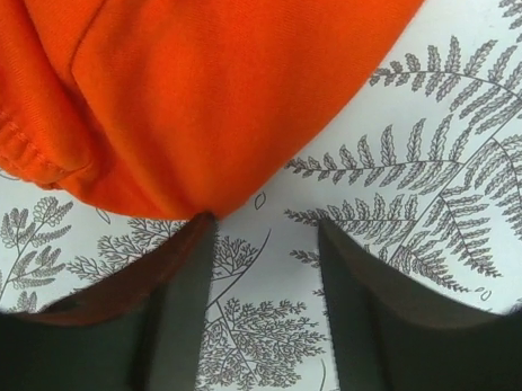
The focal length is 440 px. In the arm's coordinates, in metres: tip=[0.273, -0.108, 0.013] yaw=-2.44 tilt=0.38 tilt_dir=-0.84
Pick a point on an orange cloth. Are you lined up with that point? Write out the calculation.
Orange cloth: pixel (139, 54)
Where the gripper would land: (263, 222)
Error right in the image ~ -0.031 m
Error up in the image ~ 0.059 m
Image right, in the arm's axes = (cos(yaw), sin(yaw)) = (cos(-2.44), sin(-2.44)) = (-0.764, -0.645)
Image up, in the arm's axes = (-sin(yaw), cos(yaw)) = (0.645, -0.764)
Move = error right * image right + error up * image up = -0.031 * (-0.764, -0.645) + 0.059 * (0.645, -0.764) = (0.062, -0.025) m
New position = tip + move = (0.273, -0.108) + (0.062, -0.025) = (0.335, -0.133) m
Distance to move = sqrt(0.062**2 + (-0.025)**2) = 0.067 m
Lined up (within 0.02 m)? 0.067 >= 0.02, so no
